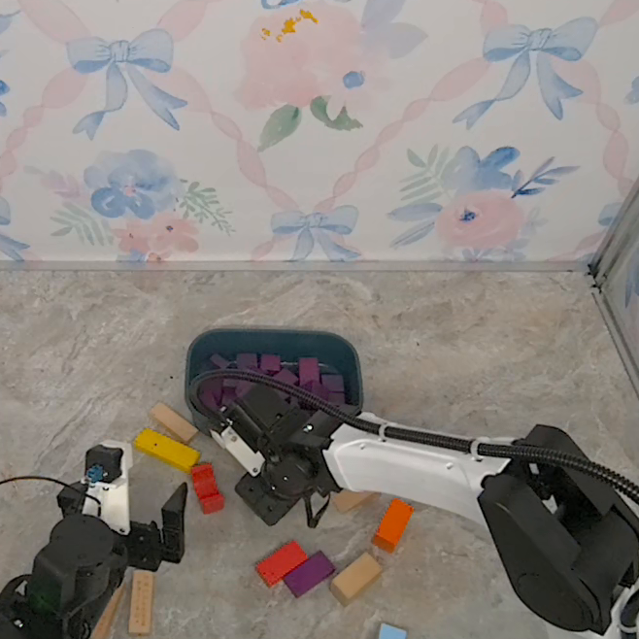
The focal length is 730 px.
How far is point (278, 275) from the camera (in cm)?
122.3
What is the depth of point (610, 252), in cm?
122.3
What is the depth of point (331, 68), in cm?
100.0
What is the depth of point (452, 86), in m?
1.018
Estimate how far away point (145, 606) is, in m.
0.866
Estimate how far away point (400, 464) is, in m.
0.614
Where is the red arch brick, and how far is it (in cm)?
(212, 499), 94.9 cm
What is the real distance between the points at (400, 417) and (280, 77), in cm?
51.2
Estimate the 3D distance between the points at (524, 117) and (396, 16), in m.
0.259
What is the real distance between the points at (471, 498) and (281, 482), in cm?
27.5
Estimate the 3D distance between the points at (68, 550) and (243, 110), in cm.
68.1
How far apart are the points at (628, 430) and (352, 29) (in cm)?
68.4
